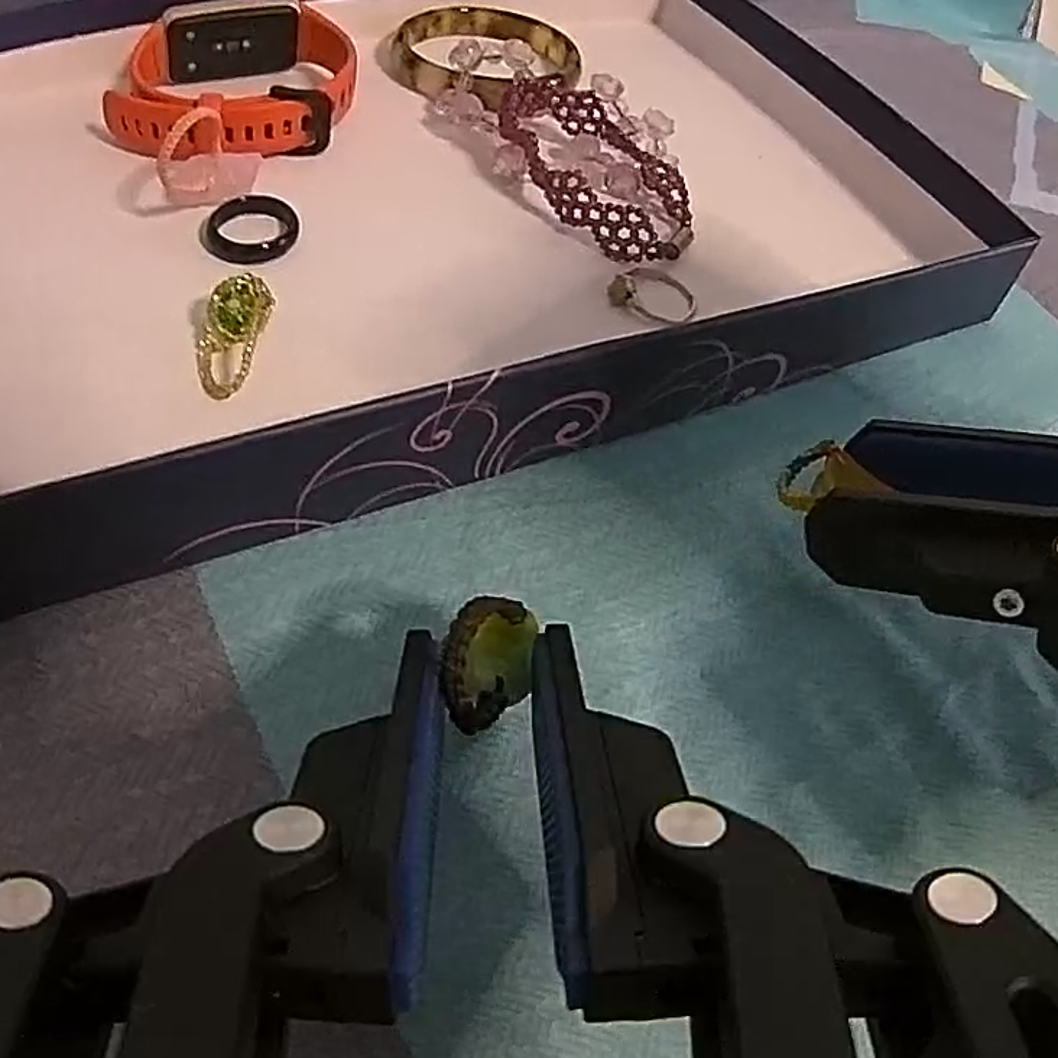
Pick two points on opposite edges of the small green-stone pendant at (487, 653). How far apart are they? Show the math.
Physical span ~ 2.1 cm
Edge pixels: (477, 733), (495, 597)
Span in pixels = sqrt((495 - 477)**2 + (733 - 597)**2) = 137 px
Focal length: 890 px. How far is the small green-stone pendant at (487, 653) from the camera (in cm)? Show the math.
Depth = focal length * physical span / span in pixels = 890 * 2.1 / 137 = 13.6 cm
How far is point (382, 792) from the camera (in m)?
0.086
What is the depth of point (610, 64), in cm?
29.0
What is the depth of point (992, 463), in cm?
13.9
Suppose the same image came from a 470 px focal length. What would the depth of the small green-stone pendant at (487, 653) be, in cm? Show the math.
Depth = focal length * physical span / span in pixels = 470 * 2.1 / 137 = 7.2 cm
